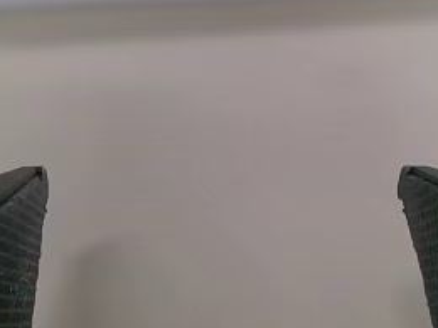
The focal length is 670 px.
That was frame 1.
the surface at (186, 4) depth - 0.150 m
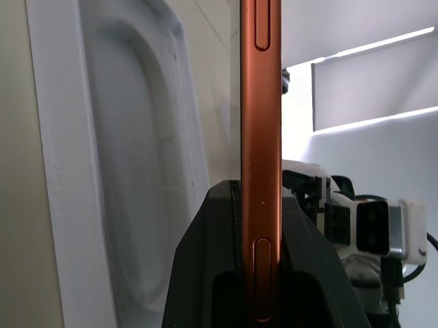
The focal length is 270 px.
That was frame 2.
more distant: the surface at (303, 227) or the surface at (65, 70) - The surface at (65, 70)
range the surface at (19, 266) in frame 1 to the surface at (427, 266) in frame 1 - 0.056 m
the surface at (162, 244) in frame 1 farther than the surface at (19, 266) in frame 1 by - 0.035 m
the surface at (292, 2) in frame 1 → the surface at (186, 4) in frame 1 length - 0.026 m
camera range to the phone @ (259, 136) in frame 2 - 0.061 m
